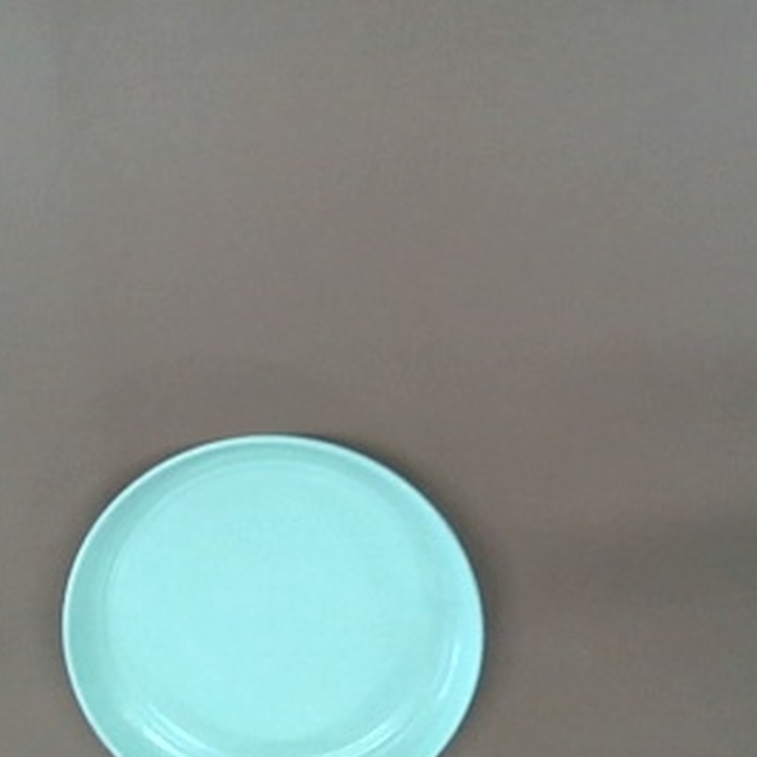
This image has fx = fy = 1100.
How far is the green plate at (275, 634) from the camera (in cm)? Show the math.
Physical size ~ 20.0 cm
Edge pixels: (63, 631), (484, 631)
Size in the image = 484 - 63 = 421 px
Depth = focal length * physical size / size in the image = 1100 * 20.0 / 421 = 52.3 cm
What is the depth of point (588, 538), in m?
0.52
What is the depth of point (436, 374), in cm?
50.9
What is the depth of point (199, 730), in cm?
55.1
